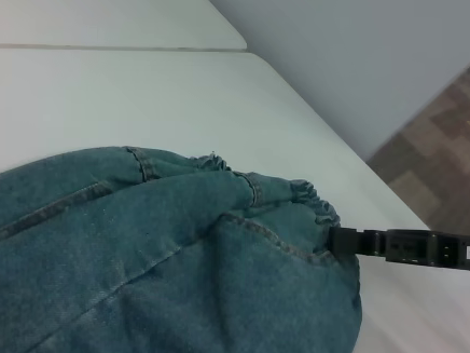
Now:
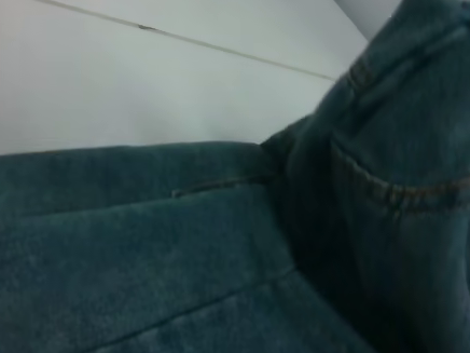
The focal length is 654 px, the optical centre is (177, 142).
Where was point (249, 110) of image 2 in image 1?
[75, 111]
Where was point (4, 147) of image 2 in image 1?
out of view
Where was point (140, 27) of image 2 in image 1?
out of view
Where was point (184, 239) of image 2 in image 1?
out of view
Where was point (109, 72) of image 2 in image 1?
out of view
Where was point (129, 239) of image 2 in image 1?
out of view
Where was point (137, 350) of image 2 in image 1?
out of view
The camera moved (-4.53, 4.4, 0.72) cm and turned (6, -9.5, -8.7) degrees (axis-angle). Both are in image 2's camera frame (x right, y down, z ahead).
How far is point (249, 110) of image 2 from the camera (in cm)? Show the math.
Match in image 1: (75, 111)
Lens distortion: small
Corrected for the turn = (75, 111) rotated by (-6, 9.5, 8.7) degrees = (185, 173)
Parallax in x = 185 − 249 = -64 px
Pixels from centre = 185 − 177 = 8 px
Depth = (focal length × move right − pixels from centre × move ahead) ÷ parallax = (654 × (-4.53) − 8 × 0.72) ÷ (-64) = (-2962.62 − 5.76) ÷ (-64) = -2968.38 ÷ (-64) = 46.4 cm
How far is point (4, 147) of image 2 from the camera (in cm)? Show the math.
Match in image 1: out of view, so can't triangulate
Estimated depth ≈ 27.4 cm
